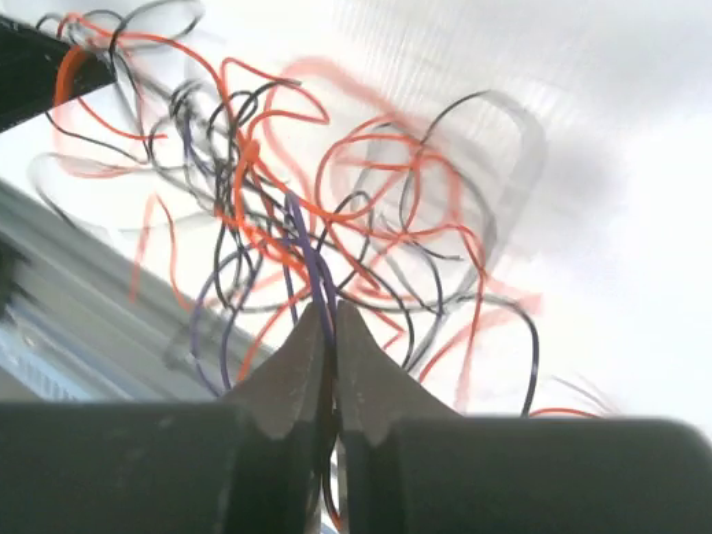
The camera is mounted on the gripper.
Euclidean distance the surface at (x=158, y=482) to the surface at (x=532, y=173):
0.25m
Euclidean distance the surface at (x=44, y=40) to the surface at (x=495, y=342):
0.26m
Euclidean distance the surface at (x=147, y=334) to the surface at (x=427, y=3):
0.28m
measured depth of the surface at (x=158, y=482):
0.03m
